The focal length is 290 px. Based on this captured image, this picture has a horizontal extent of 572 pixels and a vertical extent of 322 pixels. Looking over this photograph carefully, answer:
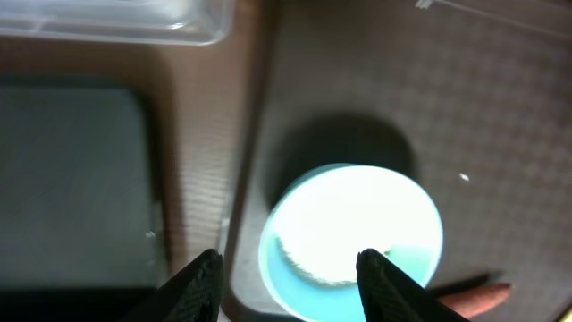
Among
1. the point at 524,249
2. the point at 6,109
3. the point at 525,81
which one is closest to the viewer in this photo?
the point at 6,109

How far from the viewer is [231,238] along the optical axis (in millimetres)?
232

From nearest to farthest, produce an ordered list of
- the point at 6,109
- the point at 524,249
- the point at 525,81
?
the point at 6,109, the point at 525,81, the point at 524,249

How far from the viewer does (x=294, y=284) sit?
8.76 inches

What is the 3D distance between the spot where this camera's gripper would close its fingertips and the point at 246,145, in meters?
0.130

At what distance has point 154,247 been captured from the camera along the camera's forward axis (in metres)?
0.228

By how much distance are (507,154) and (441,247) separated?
94 millimetres

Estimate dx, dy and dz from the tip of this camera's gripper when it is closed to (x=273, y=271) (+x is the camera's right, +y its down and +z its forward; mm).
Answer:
(-10, 46, 114)

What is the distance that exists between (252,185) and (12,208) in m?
0.176

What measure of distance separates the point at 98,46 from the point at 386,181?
21.2 centimetres

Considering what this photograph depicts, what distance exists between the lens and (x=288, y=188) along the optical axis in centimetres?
22.4

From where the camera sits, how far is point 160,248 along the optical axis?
229mm

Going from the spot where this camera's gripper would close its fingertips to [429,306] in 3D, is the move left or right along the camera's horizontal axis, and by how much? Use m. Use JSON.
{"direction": "right", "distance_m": 0.029}

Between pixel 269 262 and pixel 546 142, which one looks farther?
pixel 546 142

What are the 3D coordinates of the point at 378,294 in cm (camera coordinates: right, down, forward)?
(2.4, 3.5, 7.5)

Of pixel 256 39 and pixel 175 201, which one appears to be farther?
pixel 175 201

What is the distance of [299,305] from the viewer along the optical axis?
213 mm

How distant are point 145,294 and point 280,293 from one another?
0.392 feet

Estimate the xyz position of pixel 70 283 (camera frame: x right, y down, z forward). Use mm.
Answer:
(-175, 97, 230)

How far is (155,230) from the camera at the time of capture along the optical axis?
8.84 inches

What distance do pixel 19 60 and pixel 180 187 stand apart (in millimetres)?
130

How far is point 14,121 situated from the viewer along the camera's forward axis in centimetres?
19.4

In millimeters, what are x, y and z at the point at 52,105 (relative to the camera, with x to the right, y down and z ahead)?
(-159, -38, 194)

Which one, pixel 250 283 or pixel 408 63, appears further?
pixel 250 283

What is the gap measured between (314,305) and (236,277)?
6.8 cm

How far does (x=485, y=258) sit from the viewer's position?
0.259m

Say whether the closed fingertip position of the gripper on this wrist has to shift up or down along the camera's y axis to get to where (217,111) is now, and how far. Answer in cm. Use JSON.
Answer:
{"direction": "up", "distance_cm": 6.9}
